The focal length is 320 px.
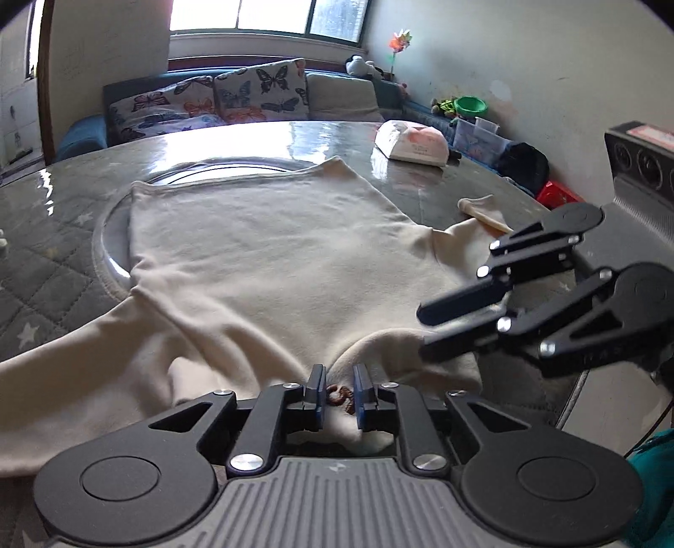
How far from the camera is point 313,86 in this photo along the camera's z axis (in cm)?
179.3

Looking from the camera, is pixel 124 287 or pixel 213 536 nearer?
pixel 213 536

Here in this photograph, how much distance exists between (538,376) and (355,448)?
0.173m

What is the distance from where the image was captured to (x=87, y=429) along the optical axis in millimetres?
118

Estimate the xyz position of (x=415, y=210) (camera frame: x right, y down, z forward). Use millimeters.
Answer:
(96, -108, 375)

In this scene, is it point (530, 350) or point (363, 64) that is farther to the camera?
point (363, 64)

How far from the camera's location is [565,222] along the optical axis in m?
0.165

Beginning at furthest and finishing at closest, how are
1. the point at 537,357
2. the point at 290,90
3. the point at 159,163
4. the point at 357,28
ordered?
the point at 357,28 → the point at 290,90 → the point at 159,163 → the point at 537,357

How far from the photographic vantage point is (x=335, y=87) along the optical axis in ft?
6.043

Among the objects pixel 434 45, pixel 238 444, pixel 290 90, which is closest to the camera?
pixel 238 444

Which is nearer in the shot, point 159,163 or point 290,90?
point 159,163

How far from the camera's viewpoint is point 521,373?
0.693 feet

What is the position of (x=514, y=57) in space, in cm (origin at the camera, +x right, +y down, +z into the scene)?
(130.7, -177.7, 153.6)

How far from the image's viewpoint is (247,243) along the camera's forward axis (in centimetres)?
26.5

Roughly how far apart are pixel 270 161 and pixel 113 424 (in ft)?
1.284

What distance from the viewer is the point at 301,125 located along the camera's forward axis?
0.600 m

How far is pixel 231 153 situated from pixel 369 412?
1.479 ft

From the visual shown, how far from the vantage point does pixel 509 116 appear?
182.2cm

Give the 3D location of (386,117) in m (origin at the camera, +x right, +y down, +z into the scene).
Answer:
(0.381, -1.458, 2.237)

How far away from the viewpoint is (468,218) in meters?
0.397

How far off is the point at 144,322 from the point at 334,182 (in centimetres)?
29.6

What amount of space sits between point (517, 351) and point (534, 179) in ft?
7.119

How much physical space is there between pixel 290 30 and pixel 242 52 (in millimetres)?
598
